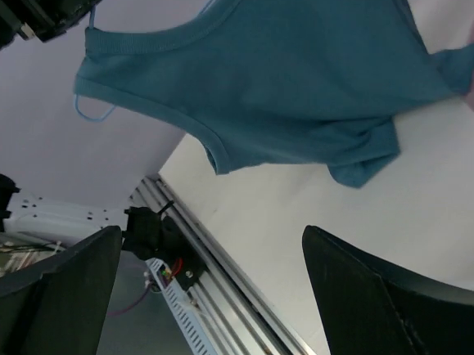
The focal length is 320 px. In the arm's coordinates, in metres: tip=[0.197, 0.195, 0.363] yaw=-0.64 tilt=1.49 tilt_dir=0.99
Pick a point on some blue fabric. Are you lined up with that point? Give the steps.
Blue fabric: pixel (283, 75)
Going straight down, the gripper lands at: (411, 332)
Error right in the picture ≈ 0.002 m
Error up in the picture ≈ 0.237 m
Picture right, in the arm's axes = (cos(yaw), sin(yaw)) = (cos(-0.64), sin(-0.64)) = (0.802, -0.597)
Picture up, in the arm's axes = (-sin(yaw), cos(yaw)) = (0.597, 0.802)
Move = error right × picture right + error up × picture up = 0.002 × (0.802, -0.597) + 0.237 × (0.597, 0.802) = (0.143, 0.189) m
New position = tip + move = (0.197, 0.195) + (0.143, 0.189) = (0.340, 0.384) m
Distance to move = √(0.143² + 0.189²) = 0.237 m
Lined up (within 0.02 m)? 0.237 ≥ 0.02, so no
